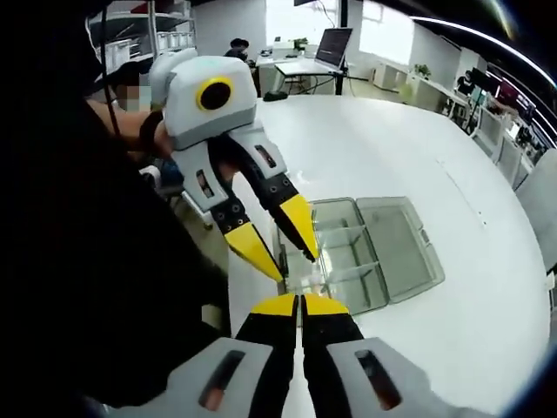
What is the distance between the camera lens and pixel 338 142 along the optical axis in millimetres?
444

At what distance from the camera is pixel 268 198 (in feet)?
0.44

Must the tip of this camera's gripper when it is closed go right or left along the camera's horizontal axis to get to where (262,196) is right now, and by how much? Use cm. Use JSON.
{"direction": "left", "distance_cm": 3.4}

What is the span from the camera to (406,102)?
2.97m

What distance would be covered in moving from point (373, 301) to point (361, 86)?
15.504 ft

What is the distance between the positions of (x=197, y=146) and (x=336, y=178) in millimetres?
284

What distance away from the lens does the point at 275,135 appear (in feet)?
1.52

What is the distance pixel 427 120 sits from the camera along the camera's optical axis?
64.1 cm

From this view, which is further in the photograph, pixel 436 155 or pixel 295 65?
pixel 295 65

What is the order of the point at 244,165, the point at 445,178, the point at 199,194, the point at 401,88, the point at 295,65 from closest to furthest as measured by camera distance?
1. the point at 199,194
2. the point at 244,165
3. the point at 445,178
4. the point at 295,65
5. the point at 401,88

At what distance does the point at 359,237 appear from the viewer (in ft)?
0.82

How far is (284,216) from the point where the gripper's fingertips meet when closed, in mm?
56

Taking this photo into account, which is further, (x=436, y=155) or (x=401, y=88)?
(x=401, y=88)

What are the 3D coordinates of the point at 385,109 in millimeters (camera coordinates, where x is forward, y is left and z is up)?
(640, -404, 451)

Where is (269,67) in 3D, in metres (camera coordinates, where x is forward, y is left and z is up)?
(1.658, 0.273, 1.704)

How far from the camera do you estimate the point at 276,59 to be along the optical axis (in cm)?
180.2

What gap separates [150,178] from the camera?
71.0 centimetres

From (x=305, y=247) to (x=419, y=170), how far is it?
43.3cm

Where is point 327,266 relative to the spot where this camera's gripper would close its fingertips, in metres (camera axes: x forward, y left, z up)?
(0.123, -0.038, -0.020)

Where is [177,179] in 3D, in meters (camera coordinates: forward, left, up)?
(0.793, 0.586, 0.166)

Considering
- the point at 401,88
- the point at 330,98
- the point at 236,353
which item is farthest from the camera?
the point at 401,88

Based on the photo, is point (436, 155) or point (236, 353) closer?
point (236, 353)

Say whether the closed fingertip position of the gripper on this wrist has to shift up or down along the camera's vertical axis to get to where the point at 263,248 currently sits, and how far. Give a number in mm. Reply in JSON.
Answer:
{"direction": "up", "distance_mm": 31}

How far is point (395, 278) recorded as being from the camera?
0.22 metres

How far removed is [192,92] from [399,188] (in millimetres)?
392

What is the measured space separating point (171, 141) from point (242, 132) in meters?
0.06

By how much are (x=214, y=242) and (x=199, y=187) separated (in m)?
1.13
